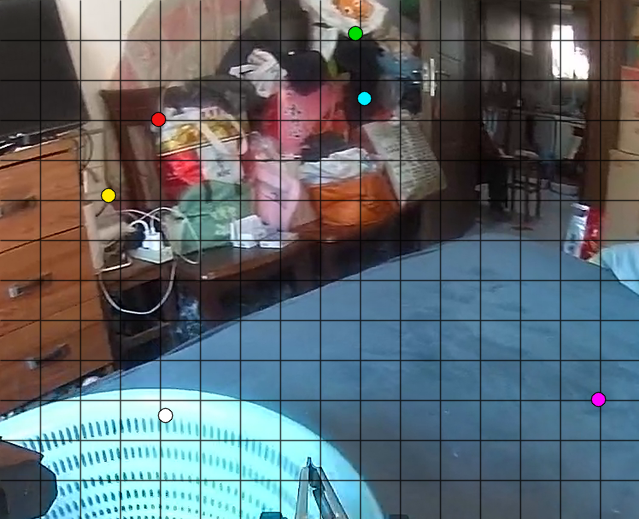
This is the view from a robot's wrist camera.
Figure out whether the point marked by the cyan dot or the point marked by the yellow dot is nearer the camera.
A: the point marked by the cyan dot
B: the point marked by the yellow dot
B
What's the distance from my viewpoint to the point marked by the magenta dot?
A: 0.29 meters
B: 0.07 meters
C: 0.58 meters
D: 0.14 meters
C
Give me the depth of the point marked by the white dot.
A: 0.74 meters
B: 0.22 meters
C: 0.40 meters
C
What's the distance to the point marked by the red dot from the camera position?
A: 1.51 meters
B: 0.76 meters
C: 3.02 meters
A
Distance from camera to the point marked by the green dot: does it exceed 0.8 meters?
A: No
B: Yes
B
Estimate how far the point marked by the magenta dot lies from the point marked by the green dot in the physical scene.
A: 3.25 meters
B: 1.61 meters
B
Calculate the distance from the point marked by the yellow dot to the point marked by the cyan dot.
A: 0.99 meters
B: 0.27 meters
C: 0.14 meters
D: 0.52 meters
A
